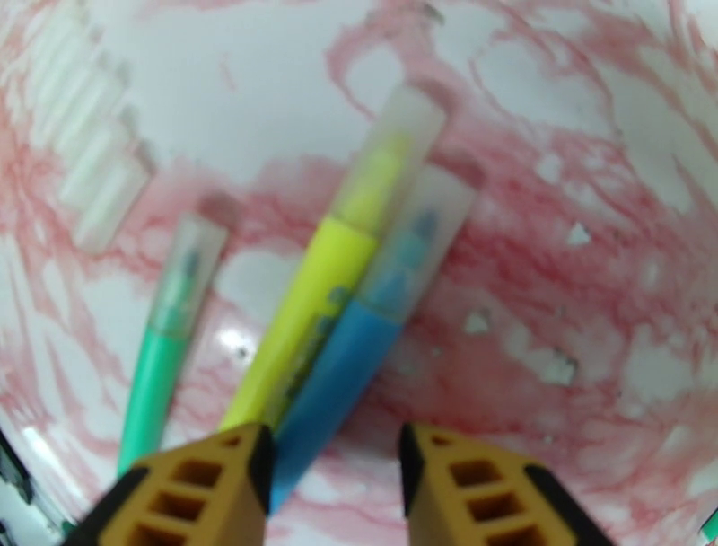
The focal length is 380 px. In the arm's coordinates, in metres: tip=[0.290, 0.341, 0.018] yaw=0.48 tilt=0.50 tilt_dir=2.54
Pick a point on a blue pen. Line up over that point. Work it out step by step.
Blue pen: at (346, 360)
Spot straight below the gripper: (358, 424)
Error right in the picture: about 0.000 m
Error up in the picture: about 0.025 m
Picture right, in the arm's axes = (cos(yaw), sin(yaw)) = (cos(0.48), sin(0.48)) = (0.887, 0.462)
Picture up, in the arm's axes = (-sin(yaw), cos(yaw)) = (-0.462, 0.887)
Move = error right * picture right + error up * picture up = 0.000 * (0.887, 0.462) + 0.025 * (-0.462, 0.887) = (-0.012, 0.022) m
Goal = tip + move = (0.290, 0.341) + (-0.012, 0.022) = (0.278, 0.363) m
Distance to move = sqrt((-0.012)^2 + 0.022^2) = 0.025 m
Lined up to begin with (within 0.02 m)? 0.025 >= 0.02, so no
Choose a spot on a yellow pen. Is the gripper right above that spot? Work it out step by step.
Yellow pen: at (310, 310)
Spot straight below the gripper: (358, 424)
Error right in the picture: about -0.009 m
Error up in the picture: about 0.037 m
Picture right, in the arm's axes = (cos(yaw), sin(yaw)) = (cos(0.48), sin(0.48)) = (0.887, 0.462)
Picture up, in the arm's axes = (-sin(yaw), cos(yaw)) = (-0.462, 0.887)
Move = error right * picture right + error up * picture up = -0.009 * (0.887, 0.462) + 0.037 * (-0.462, 0.887) = (-0.025, 0.029) m
Goal = tip + move = (0.290, 0.341) + (-0.025, 0.029) = (0.265, 0.370) m
Distance to move = sqrt((-0.025)^2 + 0.029^2) = 0.038 m
Lined up (within 0.02 m)? 0.038 >= 0.02, so no
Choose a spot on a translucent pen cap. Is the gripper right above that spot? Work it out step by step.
Translucent pen cap: at (407, 117)
Spot straight below the gripper: (358, 424)
Error right in the picture: about 0.015 m
Error up in the picture: about 0.085 m
Picture right, in the arm's axes = (cos(yaw), sin(yaw)) = (cos(0.48), sin(0.48)) = (0.887, 0.462)
Picture up, in the arm's axes = (-sin(yaw), cos(yaw)) = (-0.462, 0.887)
Move = error right * picture right + error up * picture up = 0.015 * (0.887, 0.462) + 0.085 * (-0.462, 0.887) = (-0.026, 0.082) m
Goal = tip + move = (0.290, 0.341) + (-0.026, 0.082) = (0.264, 0.423) m
Distance to move = sqrt((-0.026)^2 + 0.082^2) = 0.086 m
Lined up (within 0.02 m)? 0.086 >= 0.02, so no
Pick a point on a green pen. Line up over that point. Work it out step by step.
Green pen: at (162, 360)
Spot straight below the gripper: (358, 424)
Error right in the picture: about -0.058 m
Error up in the picture: about 0.018 m
Picture right, in the arm's axes = (cos(yaw), sin(yaw)) = (cos(0.48), sin(0.48)) = (0.887, 0.462)
Picture up, in the arm's axes = (-sin(yaw), cos(yaw)) = (-0.462, 0.887)
Move = error right * picture right + error up * picture up = -0.058 * (0.887, 0.462) + 0.018 * (-0.462, 0.887) = (-0.060, -0.011) m
Goal = tip + move = (0.290, 0.341) + (-0.060, -0.011) = (0.230, 0.330) m
Distance to move = sqrt((-0.060)^2 + (-0.011)^2) = 0.061 m
Lined up to begin with (within 0.02 m)? 0.061 >= 0.02, so no
